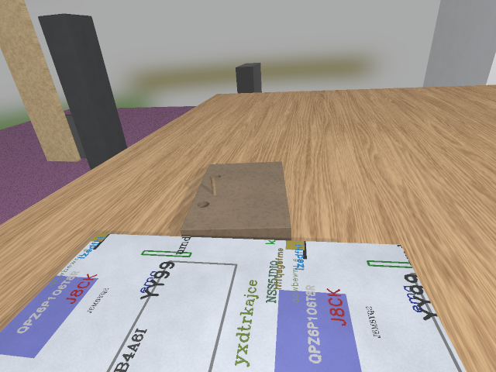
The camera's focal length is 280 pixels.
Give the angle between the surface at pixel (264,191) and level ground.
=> 0 deg
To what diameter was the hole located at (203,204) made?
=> 11 mm
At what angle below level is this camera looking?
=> 27 deg
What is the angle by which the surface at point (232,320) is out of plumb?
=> 90 deg
